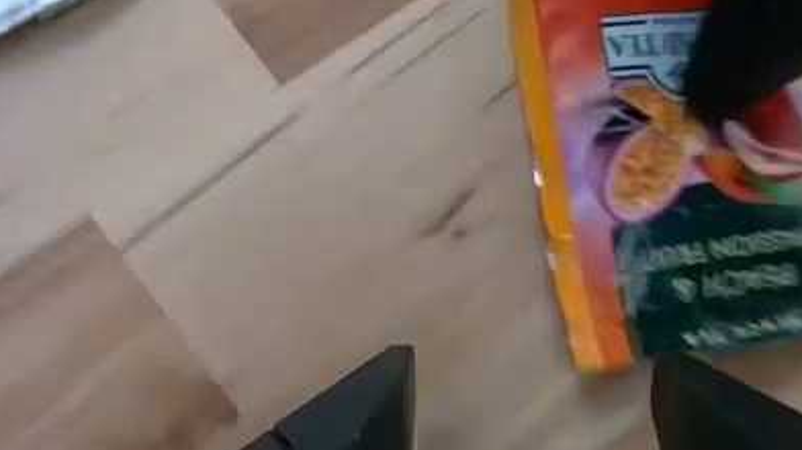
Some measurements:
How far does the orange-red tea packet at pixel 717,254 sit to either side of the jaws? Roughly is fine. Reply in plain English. Lining my fingers up with the orange-red tea packet at pixel 717,254 takes a sideways move of 3 cm to the right.
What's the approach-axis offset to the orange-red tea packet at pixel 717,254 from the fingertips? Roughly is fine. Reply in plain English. The orange-red tea packet at pixel 717,254 lies ahead of the gripper tips, along the gripper axis, by 2 cm.
